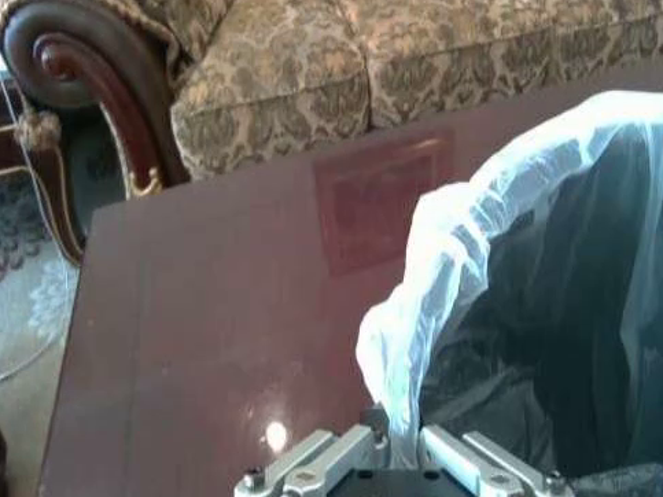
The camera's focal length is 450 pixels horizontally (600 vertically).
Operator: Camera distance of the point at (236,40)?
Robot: 128.4 centimetres
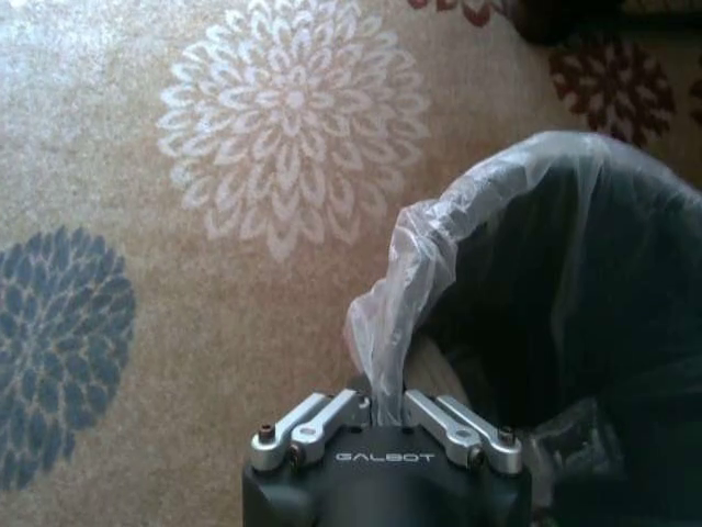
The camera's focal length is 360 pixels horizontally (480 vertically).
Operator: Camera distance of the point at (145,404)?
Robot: 47.7 centimetres
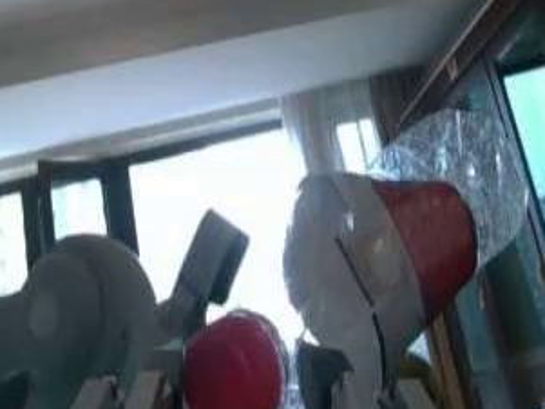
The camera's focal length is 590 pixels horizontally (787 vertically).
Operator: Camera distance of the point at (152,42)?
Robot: 287.7 centimetres
